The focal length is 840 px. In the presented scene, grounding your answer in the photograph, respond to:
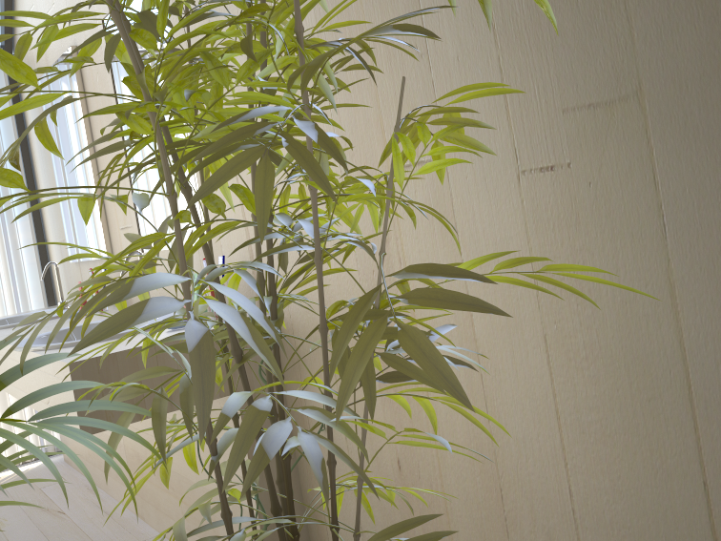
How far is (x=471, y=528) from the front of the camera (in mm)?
1664

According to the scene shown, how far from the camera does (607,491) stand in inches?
52.7

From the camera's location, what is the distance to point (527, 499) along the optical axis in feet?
4.93

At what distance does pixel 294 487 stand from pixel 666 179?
1.46 m

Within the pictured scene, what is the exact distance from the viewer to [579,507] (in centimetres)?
140

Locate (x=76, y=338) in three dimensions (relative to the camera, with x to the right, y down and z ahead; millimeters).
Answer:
(-923, 219, 2762)

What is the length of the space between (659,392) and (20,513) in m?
3.07

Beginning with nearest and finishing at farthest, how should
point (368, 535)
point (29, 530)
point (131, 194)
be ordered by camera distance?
point (368, 535), point (131, 194), point (29, 530)

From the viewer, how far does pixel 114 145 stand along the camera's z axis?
1049mm

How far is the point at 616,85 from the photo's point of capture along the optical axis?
3.83 ft

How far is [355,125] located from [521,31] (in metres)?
0.52

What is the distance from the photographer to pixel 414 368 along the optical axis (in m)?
0.94

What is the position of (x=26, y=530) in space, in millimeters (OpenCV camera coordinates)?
(-1290, 998, 3320)

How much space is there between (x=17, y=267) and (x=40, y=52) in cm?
344

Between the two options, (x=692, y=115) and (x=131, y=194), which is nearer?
(x=692, y=115)

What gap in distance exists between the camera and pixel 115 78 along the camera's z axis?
3021 mm

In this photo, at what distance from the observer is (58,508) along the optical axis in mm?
3531

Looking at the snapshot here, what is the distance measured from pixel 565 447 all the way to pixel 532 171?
454 mm

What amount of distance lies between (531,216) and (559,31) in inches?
11.6

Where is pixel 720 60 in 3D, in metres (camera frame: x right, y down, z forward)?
(0.44, -0.26, 1.03)

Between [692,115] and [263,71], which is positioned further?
[692,115]

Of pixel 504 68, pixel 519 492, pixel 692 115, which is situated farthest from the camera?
pixel 519 492

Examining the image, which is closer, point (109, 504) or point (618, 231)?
point (618, 231)
